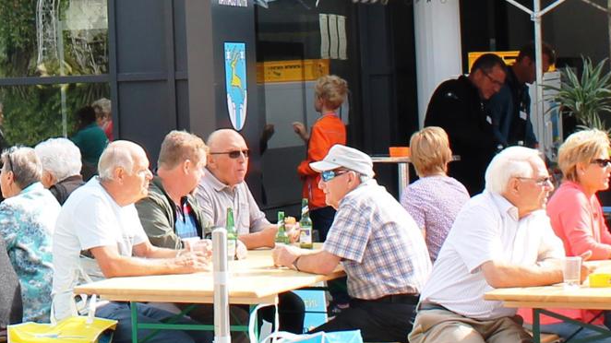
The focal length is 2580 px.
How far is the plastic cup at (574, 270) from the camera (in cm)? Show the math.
Endpoints: (572, 256), (573, 287)
Real span: about 12.0 cm
Apparent span = sqrt((573 - 572)^2 + (287 - 256)^2) = 31 px
Depth = focal length * real span / apparent span = 2580 * 12.0 / 31 = 998.7 cm
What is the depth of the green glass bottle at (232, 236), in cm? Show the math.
Endpoints: (229, 207), (234, 259)
Real span: about 26.3 cm
Apparent span = sqrt((234 - 229)^2 + (259 - 207)^2) = 52 px
Depth = focal length * real span / apparent span = 2580 * 26.3 / 52 = 1304.9 cm
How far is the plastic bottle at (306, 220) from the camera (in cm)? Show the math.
Endpoints: (306, 198), (305, 248)
Real span: about 25.4 cm
Apparent span = sqrt((306 - 305)^2 + (248 - 198)^2) = 50 px
Depth = focal length * real span / apparent span = 2580 * 25.4 / 50 = 1310.6 cm
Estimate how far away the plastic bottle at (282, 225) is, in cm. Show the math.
Endpoints: (283, 211), (281, 243)
Real span: about 16.6 cm
Apparent span = sqrt((283 - 281)^2 + (243 - 211)^2) = 32 px
Depth = focal length * real span / apparent span = 2580 * 16.6 / 32 = 1338.4 cm
